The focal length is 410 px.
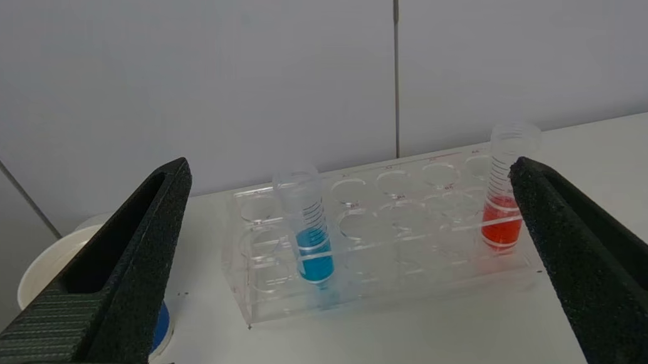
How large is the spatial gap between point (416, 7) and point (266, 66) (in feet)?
0.491

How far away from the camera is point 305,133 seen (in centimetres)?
44.2

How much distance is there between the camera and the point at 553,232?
96 mm

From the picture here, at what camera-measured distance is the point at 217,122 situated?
416 mm

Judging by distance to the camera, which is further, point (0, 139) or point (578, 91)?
point (578, 91)

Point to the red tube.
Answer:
(504, 202)

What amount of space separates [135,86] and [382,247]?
276 mm

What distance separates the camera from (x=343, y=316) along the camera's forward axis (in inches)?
12.88

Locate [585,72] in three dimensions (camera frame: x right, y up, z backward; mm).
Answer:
(288, 120, -446)

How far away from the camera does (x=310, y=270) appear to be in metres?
0.307

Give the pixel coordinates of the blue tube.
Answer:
(309, 234)

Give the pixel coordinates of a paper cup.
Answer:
[56,267]

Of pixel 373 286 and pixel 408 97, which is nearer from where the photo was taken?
pixel 373 286

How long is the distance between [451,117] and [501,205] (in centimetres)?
18.5

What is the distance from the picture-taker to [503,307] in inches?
12.41

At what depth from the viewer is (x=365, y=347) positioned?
12.01 inches

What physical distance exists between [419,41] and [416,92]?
0.056m

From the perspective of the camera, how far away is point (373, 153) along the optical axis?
1.548ft

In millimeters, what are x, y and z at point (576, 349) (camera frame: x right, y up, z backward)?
(176, -117, -283)

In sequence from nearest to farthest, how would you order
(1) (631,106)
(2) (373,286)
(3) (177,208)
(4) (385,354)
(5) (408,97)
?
(3) (177,208) → (4) (385,354) → (2) (373,286) → (5) (408,97) → (1) (631,106)
